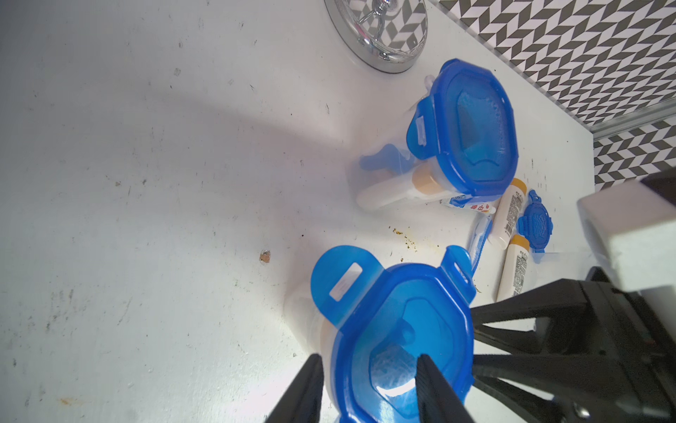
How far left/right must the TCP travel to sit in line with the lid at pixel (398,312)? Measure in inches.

right 0.8 inches

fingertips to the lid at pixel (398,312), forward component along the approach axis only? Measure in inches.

about 1.1 inches

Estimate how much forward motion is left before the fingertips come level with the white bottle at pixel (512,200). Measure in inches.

about 12.1 inches

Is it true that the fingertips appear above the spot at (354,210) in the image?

no

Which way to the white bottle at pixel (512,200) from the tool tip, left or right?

right

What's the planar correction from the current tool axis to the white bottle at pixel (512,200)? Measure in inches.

right 9.9 inches, then down 2.0 inches

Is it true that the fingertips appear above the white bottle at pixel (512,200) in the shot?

no

